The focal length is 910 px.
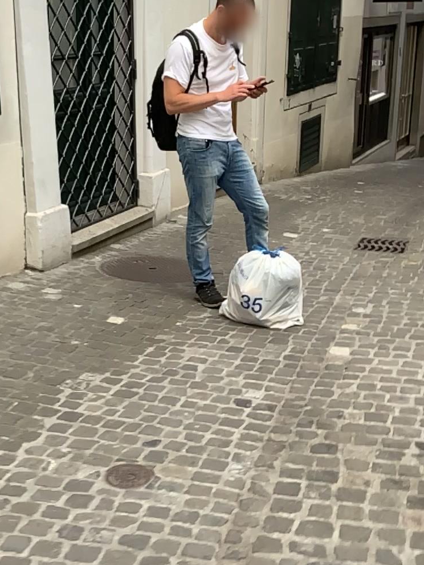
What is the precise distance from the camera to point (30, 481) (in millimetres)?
3083

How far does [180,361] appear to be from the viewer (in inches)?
167

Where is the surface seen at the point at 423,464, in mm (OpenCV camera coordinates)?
(752, 648, 3243)

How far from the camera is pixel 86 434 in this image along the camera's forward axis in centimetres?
346

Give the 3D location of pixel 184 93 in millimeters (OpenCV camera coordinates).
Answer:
(-145, -997, 4849)

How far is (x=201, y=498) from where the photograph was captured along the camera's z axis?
301 cm

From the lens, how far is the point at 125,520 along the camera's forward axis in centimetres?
286

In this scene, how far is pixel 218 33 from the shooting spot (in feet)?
16.2

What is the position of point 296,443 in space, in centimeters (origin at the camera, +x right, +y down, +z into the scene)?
(32, 61, 344)

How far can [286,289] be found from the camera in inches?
191

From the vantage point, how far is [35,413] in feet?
11.9

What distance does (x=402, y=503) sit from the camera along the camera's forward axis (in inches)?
117
